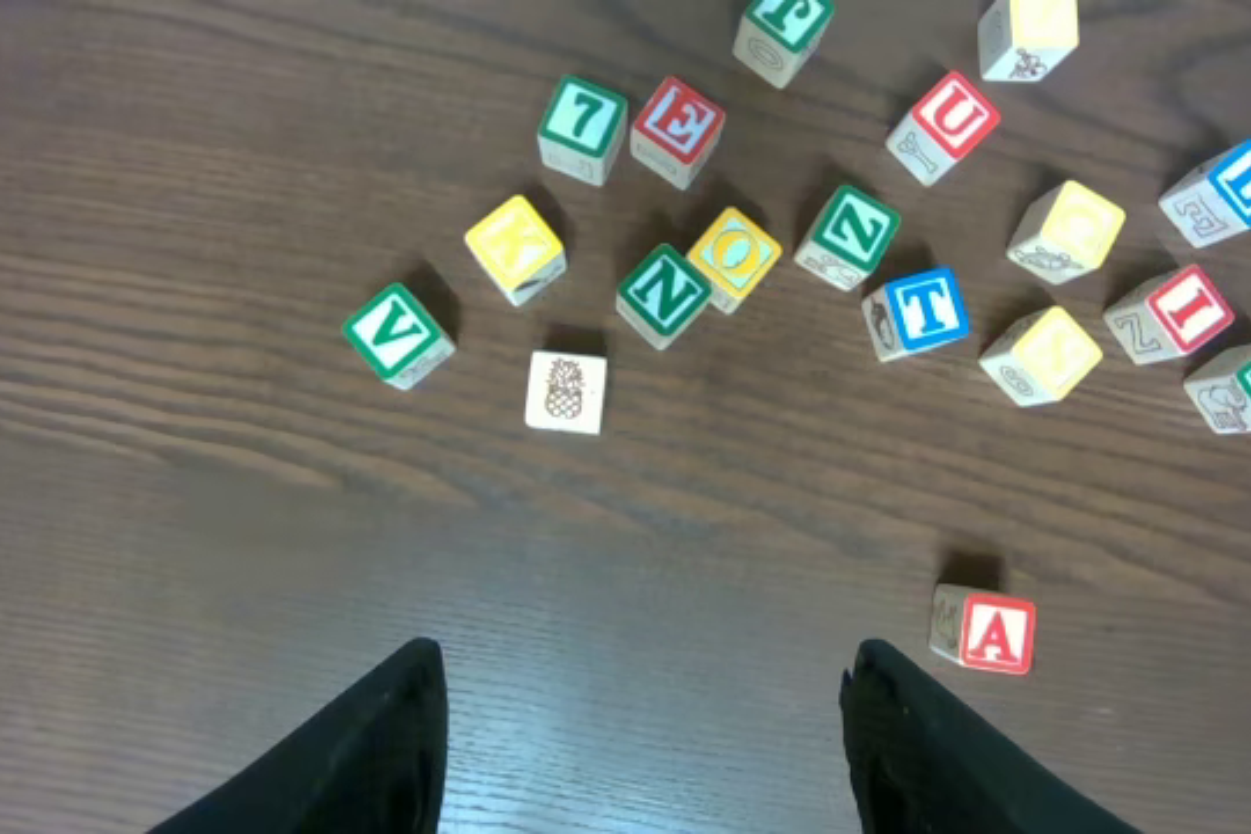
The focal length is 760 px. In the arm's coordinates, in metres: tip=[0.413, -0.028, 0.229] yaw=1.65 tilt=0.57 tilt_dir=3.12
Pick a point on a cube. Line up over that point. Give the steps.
Cube: pixel (1233, 188)
Spot straight below the gripper: (599, 555)
Gap right in the image: about 0.273 m
Gap up in the image: about 0.161 m
Image right, in the arm's axes = (cos(yaw), sin(yaw)) = (cos(1.65), sin(1.65)) = (-0.079, 0.997)
Image up, in the arm's axes = (-sin(yaw), cos(yaw)) = (-0.997, -0.079)
Move = gap right * image right + gap up * image up = 0.273 * (-0.079, 0.997) + 0.161 * (-0.997, -0.079) = (-0.182, 0.259) m
New position = tip + move = (0.413, -0.028) + (-0.182, 0.259) = (0.231, 0.231) m
Length of the move = sqrt((-0.182)^2 + 0.259^2) = 0.317 m
Lined up to begin with (within 0.02 m)? 0.317 >= 0.02, so no
